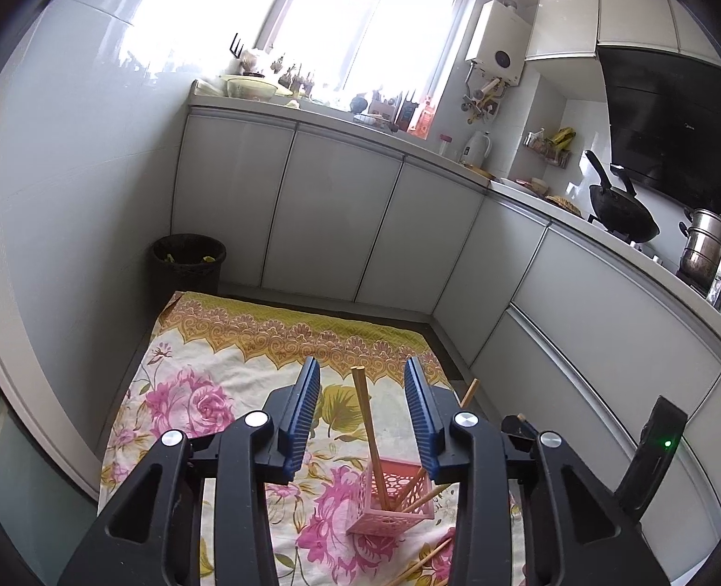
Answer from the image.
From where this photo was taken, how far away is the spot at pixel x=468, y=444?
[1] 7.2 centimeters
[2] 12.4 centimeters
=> [1]
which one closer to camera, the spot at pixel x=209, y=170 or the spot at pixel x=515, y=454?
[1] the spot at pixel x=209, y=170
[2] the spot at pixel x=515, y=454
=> [2]
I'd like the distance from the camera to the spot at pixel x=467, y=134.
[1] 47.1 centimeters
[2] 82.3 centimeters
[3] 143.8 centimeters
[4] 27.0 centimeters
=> [3]
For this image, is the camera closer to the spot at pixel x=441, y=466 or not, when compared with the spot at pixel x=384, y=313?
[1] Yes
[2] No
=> [1]
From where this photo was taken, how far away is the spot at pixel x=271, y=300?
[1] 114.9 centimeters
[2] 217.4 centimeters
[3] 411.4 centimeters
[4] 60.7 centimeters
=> [1]
